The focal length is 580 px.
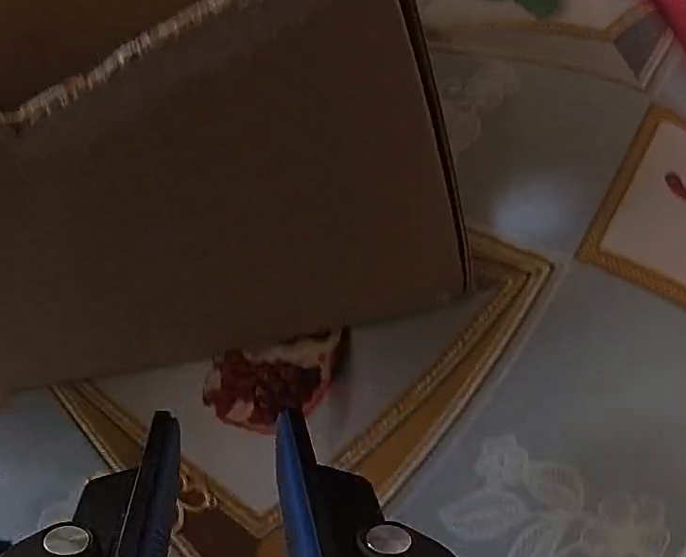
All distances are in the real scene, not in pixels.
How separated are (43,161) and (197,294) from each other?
0.195 feet

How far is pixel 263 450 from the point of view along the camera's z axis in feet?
0.550

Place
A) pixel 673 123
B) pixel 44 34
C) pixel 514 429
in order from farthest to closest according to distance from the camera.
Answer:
pixel 44 34
pixel 673 123
pixel 514 429

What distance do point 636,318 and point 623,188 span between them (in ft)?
0.136

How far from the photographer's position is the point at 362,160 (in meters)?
0.120

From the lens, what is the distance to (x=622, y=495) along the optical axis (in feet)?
0.401

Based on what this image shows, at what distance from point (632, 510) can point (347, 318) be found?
9.7 cm

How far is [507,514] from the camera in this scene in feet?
0.441

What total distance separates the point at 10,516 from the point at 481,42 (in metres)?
0.256

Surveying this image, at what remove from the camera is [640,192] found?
6.21 inches

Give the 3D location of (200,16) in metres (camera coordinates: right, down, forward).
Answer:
(-0.022, -0.044, 0.088)

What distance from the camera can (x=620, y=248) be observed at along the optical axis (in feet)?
0.504

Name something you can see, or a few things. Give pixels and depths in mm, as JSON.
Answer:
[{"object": "box", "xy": [174, 195], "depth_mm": 121}]

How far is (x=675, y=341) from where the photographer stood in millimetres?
135

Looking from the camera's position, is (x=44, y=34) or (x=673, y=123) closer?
(x=673, y=123)

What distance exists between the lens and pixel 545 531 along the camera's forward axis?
0.417 ft

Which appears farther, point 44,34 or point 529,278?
point 44,34

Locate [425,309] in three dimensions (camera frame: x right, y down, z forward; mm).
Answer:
(25, 9, 175)
